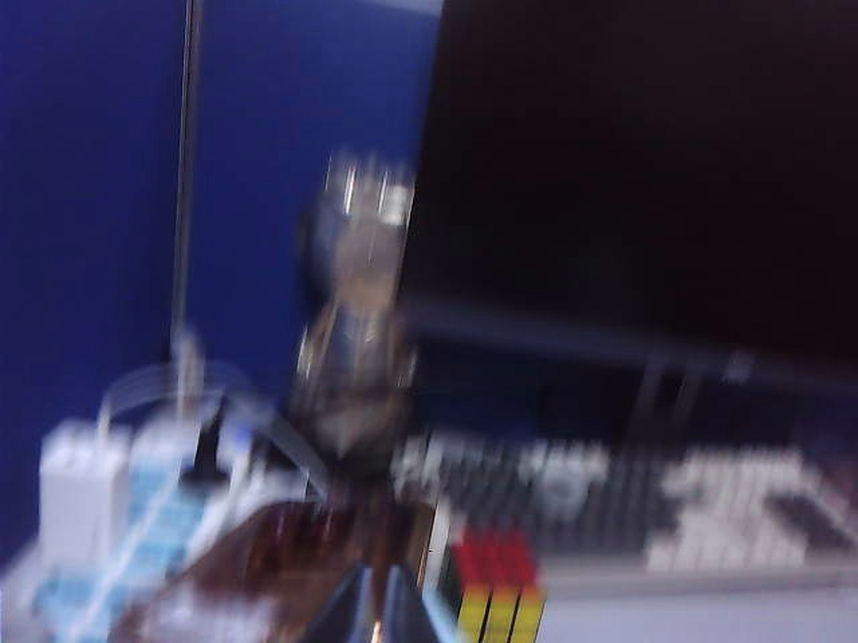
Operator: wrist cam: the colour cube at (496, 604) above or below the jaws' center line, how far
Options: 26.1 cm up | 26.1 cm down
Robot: 26.1 cm down
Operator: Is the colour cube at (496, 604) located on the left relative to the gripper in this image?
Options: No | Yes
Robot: No
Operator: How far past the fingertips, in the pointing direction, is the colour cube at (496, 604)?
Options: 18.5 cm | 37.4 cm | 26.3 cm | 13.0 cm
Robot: 18.5 cm
